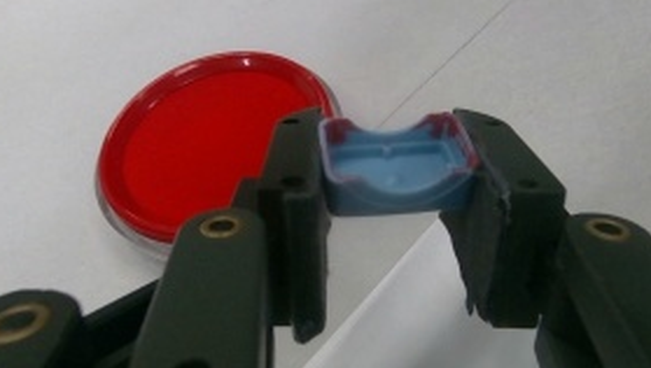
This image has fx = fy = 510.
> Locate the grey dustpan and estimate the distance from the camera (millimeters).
I can't answer that: there isn't a grey dustpan in the photo.
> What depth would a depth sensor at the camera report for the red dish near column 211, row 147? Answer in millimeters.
162mm
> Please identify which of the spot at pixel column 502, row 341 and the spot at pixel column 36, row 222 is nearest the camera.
the spot at pixel column 502, row 341
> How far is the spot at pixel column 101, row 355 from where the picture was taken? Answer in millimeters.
70mm
